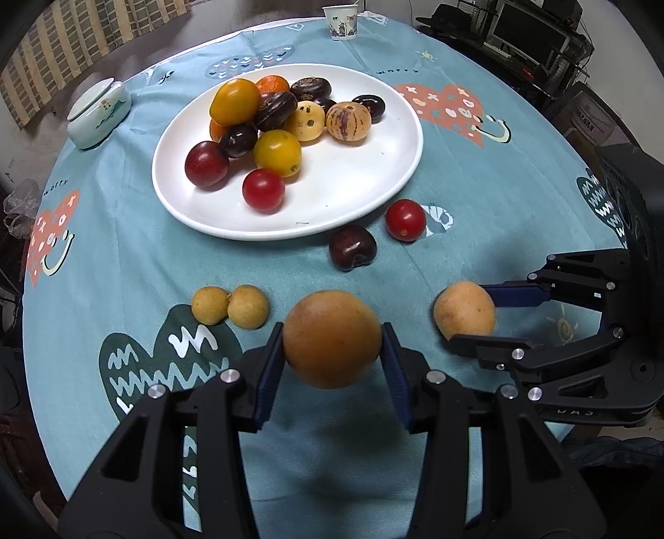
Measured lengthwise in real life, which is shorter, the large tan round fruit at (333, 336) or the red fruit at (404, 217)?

The red fruit.

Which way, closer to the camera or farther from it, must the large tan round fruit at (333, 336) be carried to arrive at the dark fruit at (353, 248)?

Farther.

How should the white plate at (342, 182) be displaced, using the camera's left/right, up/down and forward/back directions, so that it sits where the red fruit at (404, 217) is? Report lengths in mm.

Right: 41 mm; down: 35 mm; back: 33 mm.

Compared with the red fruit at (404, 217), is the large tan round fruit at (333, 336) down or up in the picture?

Down.

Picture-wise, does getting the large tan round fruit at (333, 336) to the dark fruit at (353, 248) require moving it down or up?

Up.

